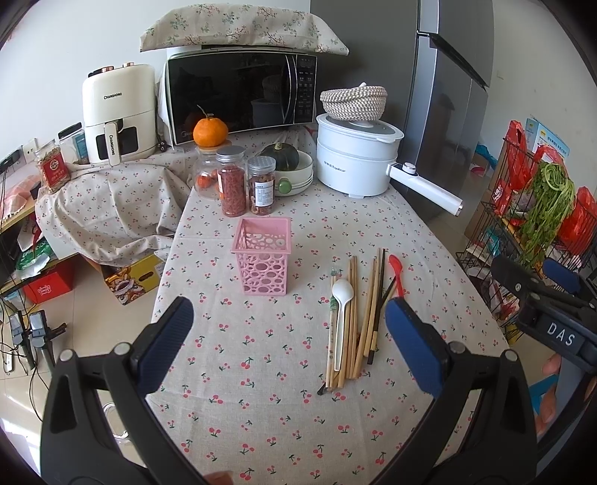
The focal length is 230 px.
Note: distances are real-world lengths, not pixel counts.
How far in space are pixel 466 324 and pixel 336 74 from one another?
90.1cm

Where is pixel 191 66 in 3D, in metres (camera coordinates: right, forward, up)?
(-0.240, 0.419, 0.416)

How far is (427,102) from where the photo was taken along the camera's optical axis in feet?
1.62

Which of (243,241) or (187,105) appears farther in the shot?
(187,105)

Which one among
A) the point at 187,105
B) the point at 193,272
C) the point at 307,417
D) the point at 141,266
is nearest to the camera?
the point at 307,417

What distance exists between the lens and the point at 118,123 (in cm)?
43.3

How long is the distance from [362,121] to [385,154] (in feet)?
0.36

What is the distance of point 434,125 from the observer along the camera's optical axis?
1.837ft

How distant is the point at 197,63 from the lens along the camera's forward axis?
1.383 feet

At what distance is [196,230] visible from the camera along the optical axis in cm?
45.7

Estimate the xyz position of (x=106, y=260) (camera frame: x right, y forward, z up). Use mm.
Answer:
(-560, 540, -81)

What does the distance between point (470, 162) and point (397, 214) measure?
1009mm

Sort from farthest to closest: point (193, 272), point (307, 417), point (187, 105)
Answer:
point (187, 105) > point (193, 272) > point (307, 417)

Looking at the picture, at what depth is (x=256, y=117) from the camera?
61.2 cm

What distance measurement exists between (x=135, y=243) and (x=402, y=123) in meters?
0.91

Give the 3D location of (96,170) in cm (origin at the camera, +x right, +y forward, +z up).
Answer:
(-54.6, 46.2, 18.1)

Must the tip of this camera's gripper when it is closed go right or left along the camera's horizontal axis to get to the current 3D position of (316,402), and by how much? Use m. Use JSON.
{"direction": "right", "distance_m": 0.034}

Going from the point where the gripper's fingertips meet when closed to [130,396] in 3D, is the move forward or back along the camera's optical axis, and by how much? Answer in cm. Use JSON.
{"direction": "back", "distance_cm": 8.9}

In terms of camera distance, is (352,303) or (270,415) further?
(352,303)

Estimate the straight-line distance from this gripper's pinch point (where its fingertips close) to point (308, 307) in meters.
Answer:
0.22

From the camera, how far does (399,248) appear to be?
445 mm

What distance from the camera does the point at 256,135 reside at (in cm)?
68.6

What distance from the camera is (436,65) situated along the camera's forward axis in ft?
1.34

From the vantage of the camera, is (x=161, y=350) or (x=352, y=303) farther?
(x=352, y=303)

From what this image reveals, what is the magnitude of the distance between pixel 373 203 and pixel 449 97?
0.50m

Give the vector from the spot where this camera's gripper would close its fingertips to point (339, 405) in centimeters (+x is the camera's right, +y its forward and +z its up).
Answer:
(6.3, 8.9, -17.6)

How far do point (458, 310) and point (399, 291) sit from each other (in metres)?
0.13
